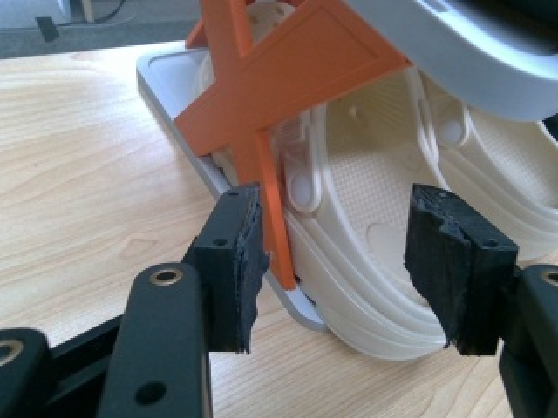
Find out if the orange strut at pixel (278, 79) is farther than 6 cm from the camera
Yes.
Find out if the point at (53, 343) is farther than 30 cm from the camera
No.
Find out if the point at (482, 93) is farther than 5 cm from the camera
Yes.
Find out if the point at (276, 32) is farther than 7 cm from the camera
Yes.
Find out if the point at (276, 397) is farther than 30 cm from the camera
No.
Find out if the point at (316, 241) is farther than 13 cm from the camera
Yes.
